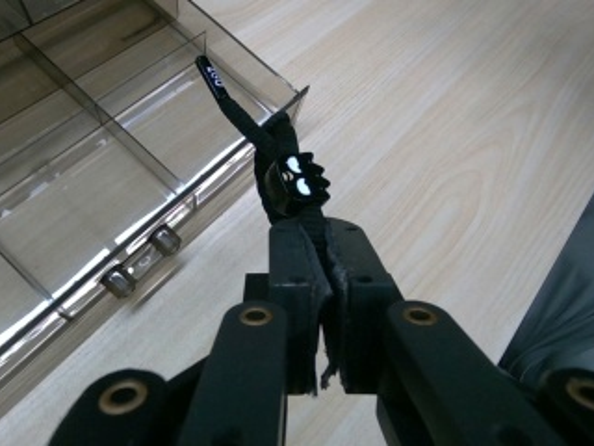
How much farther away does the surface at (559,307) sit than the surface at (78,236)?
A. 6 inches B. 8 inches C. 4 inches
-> A. 6 inches
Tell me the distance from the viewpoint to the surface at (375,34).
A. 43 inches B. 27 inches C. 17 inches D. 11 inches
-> D. 11 inches
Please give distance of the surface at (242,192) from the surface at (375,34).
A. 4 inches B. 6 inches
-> B. 6 inches
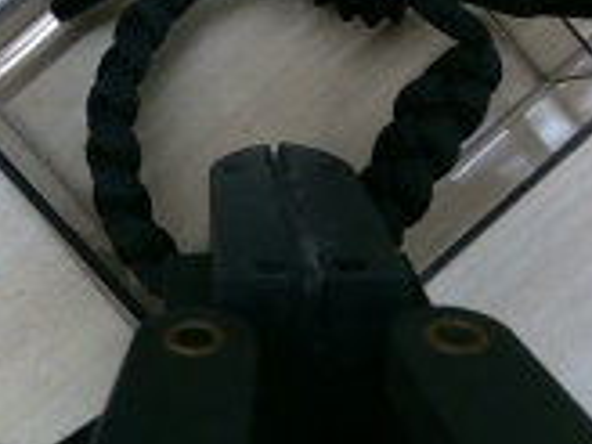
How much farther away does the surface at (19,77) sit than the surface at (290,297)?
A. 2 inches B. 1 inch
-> A. 2 inches
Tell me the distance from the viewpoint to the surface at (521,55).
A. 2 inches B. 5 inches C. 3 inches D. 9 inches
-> B. 5 inches
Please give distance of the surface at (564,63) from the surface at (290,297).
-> 3 inches
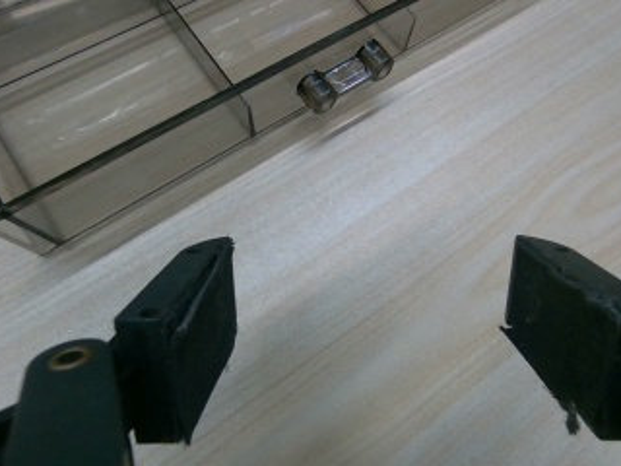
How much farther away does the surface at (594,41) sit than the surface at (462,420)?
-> 2 inches
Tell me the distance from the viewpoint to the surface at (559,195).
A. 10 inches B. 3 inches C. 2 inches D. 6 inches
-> D. 6 inches
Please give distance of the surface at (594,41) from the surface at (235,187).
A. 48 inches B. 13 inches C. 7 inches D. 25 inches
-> C. 7 inches
